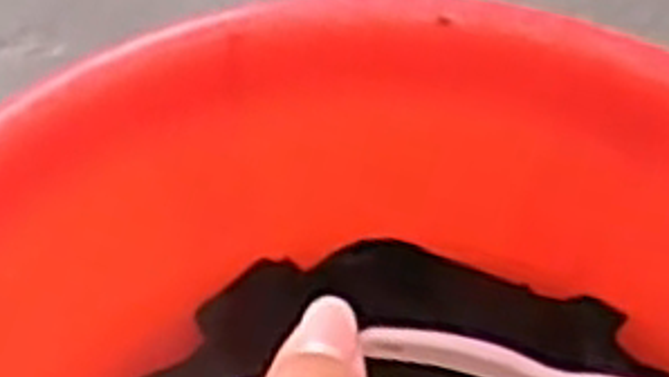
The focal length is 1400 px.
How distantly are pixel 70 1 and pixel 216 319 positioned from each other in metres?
0.25

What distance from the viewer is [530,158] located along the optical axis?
720 millimetres

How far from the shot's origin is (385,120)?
27.86 inches

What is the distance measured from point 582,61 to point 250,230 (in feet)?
0.65

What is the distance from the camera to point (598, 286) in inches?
30.31

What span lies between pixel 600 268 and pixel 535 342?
0.176 ft

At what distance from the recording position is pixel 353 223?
2.510 feet

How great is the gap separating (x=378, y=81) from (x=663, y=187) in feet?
0.48

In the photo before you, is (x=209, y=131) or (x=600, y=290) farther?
(x=600, y=290)

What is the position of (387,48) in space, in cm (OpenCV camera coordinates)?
(2.5, -6.7, 67.8)

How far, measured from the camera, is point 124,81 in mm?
656

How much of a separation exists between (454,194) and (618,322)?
0.12 metres

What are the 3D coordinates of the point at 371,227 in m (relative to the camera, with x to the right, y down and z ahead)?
(0.020, 0.022, 0.769)

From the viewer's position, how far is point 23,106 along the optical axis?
2.106ft

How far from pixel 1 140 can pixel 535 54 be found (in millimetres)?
254

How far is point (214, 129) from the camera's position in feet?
2.25

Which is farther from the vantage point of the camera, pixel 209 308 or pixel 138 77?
pixel 209 308

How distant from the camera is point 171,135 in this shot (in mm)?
676

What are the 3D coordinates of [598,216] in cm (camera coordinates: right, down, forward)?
(13.6, 1.5, 73.8)

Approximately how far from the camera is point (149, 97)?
2.173 feet

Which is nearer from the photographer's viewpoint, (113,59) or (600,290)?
(113,59)
